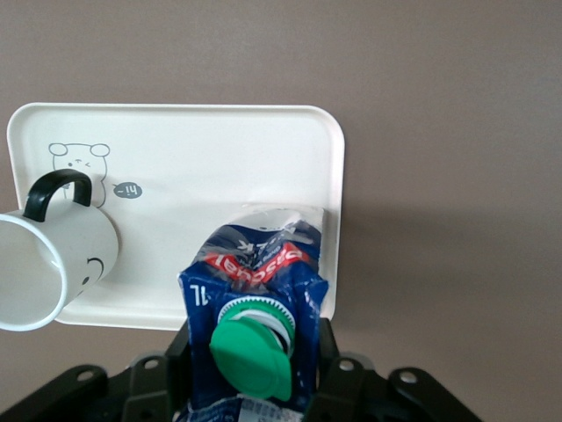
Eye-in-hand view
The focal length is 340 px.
**Does the point at column 136, row 309 sit beyond the 20 inches mark from the camera? True or false?**
False.

**In this image, which is closer: the point at column 221, row 301 or the point at column 194, row 199?**
The point at column 221, row 301, I think.

**At what distance from the camera does the point at column 17, row 342 appear? No need to be exact.**
Roughly 15 inches from the viewpoint.

**Is distance camera to the point at column 371, row 294 smaller than 7 inches? True or false?**
False.

**I'd like to know the distance between the point at column 320, row 194 and the point at column 371, row 294. No need to be exact.**
roughly 4 inches

